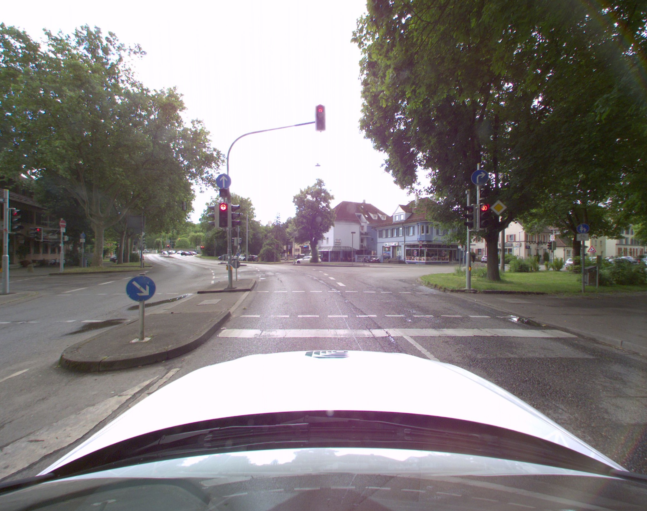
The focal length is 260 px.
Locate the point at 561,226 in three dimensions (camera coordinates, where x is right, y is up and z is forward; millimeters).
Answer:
(21928, 2640, 24157)

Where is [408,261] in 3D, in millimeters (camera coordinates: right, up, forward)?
(15040, -1108, 46566)

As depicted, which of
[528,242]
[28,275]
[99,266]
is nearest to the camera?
[28,275]

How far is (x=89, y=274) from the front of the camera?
2011cm

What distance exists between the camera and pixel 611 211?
2492cm

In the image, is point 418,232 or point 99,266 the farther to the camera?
point 418,232

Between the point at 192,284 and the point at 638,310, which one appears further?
the point at 192,284

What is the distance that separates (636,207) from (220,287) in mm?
22703

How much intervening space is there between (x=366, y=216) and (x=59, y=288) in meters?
55.1

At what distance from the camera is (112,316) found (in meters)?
6.71

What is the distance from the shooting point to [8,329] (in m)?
5.58

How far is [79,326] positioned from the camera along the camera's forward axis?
584 centimetres

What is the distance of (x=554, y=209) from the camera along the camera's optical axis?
70.0 feet

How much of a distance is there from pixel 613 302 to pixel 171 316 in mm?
13276

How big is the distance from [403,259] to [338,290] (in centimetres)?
3933

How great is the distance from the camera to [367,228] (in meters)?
60.5

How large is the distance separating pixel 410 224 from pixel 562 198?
25.0 metres

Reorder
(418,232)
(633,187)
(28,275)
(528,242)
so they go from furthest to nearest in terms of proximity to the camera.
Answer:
(528,242)
(418,232)
(28,275)
(633,187)

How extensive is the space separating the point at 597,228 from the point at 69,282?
1521 inches

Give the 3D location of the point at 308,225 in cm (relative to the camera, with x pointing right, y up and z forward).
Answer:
(-213, 419, 3667)

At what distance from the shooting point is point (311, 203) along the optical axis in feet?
111

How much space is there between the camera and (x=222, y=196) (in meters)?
9.73

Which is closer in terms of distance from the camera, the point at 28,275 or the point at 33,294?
the point at 33,294
